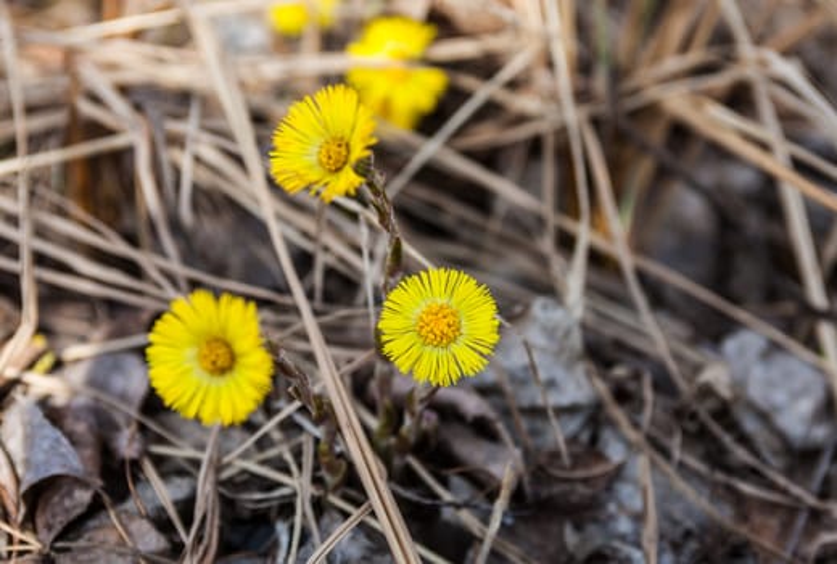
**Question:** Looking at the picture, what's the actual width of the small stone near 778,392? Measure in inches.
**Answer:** 0.8 inches.

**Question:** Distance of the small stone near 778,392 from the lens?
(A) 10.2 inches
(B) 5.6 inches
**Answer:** A

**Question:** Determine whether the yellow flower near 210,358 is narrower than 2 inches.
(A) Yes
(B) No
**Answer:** A

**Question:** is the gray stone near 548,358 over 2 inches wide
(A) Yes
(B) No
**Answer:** B

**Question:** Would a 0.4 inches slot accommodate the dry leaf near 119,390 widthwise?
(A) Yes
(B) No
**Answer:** B

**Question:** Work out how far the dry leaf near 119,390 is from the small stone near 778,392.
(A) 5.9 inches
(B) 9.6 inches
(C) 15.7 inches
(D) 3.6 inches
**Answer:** A

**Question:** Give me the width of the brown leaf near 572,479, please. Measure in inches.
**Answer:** 0.5 inches.

